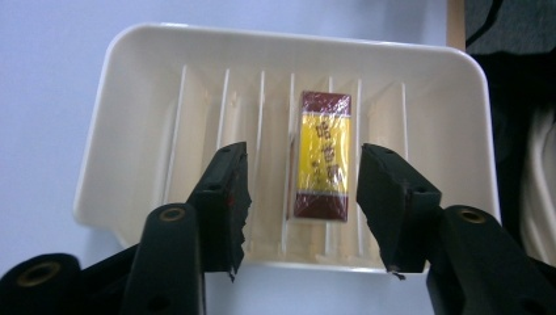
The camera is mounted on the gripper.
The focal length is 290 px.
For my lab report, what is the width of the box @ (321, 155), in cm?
2.2 cm
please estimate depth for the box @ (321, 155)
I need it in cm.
12.4 cm
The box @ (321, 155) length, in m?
0.057 m
